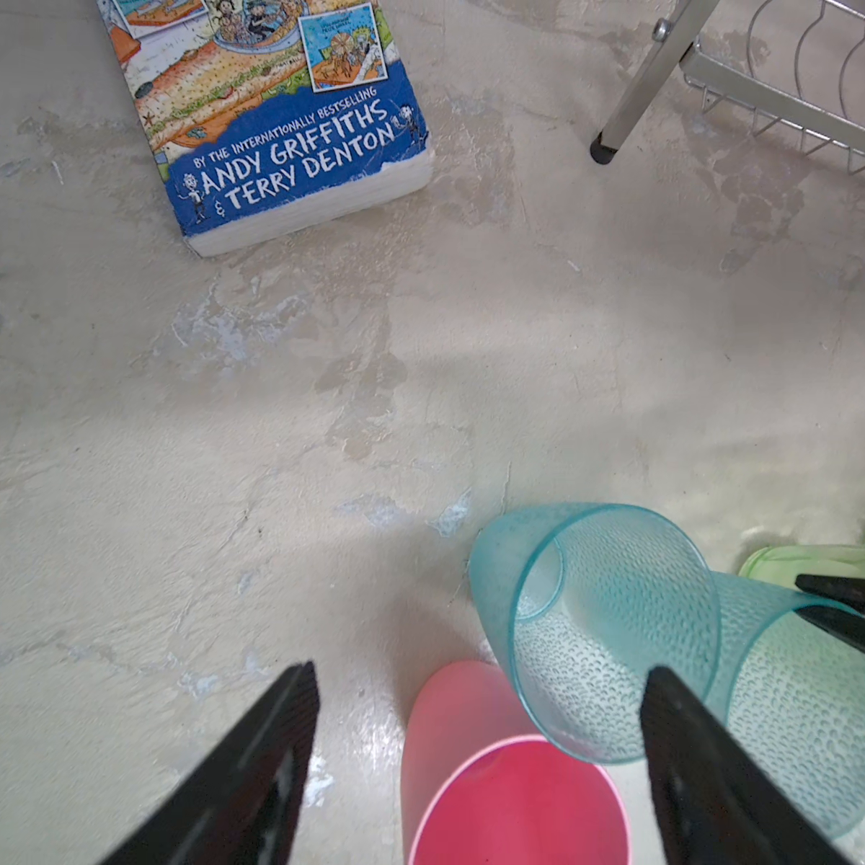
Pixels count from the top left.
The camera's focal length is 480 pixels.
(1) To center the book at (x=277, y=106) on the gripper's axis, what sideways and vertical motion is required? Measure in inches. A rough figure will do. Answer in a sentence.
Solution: Aligning the claw with the book at (x=277, y=106) in the gripper's frame takes 4 in left and 4 in up.
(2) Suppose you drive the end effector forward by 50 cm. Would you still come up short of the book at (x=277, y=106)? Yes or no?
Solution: No
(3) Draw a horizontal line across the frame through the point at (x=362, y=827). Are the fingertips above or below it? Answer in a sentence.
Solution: The fingertips appear above the point at (x=362, y=827) in the frame.
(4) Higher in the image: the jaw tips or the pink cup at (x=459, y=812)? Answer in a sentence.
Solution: The jaw tips are higher in the image.
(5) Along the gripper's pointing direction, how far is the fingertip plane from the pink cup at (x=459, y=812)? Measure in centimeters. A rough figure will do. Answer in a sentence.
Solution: The pink cup at (x=459, y=812) lies ahead of the gripper tips, along the gripper axis, by 7 cm.
